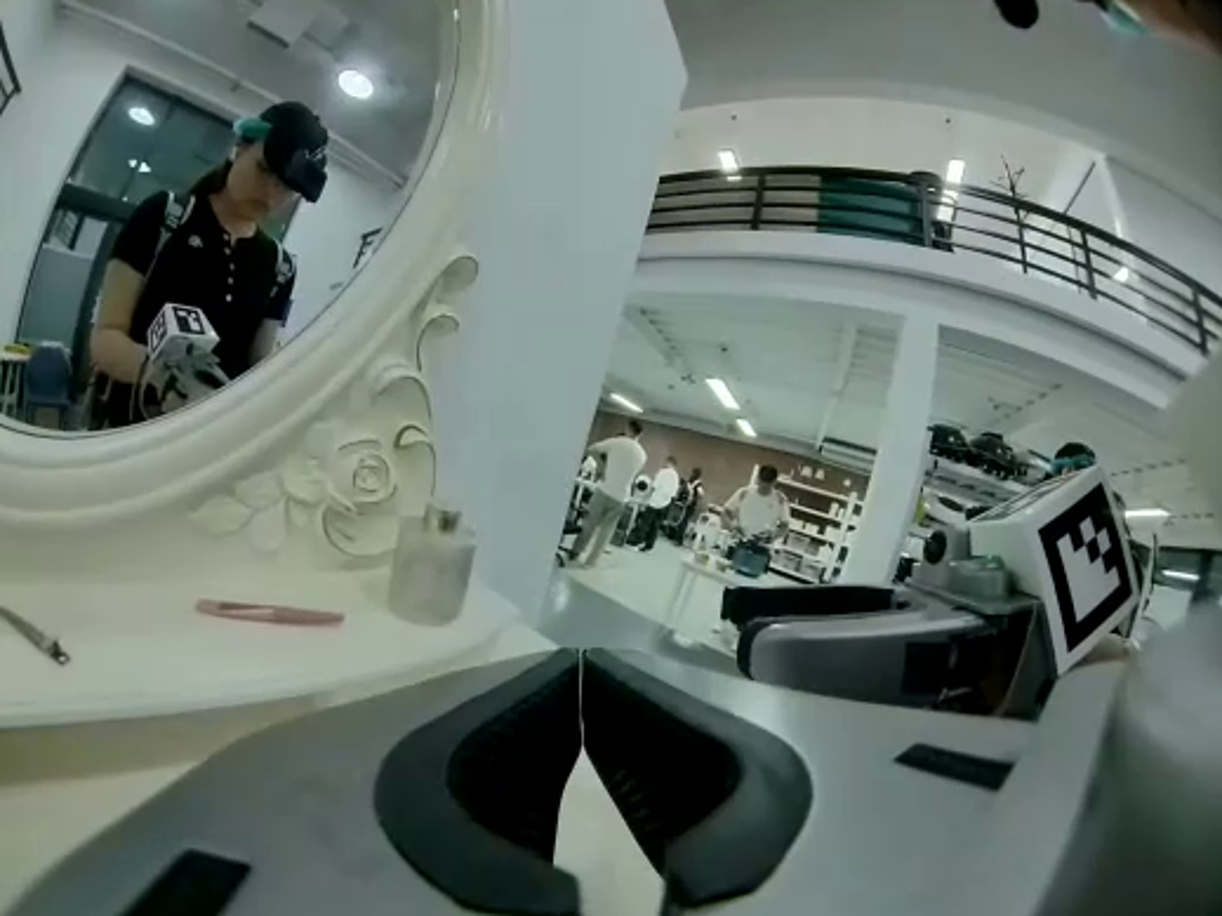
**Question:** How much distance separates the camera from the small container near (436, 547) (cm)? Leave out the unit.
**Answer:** 26.7

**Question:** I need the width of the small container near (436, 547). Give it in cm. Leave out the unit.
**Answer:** 6.3

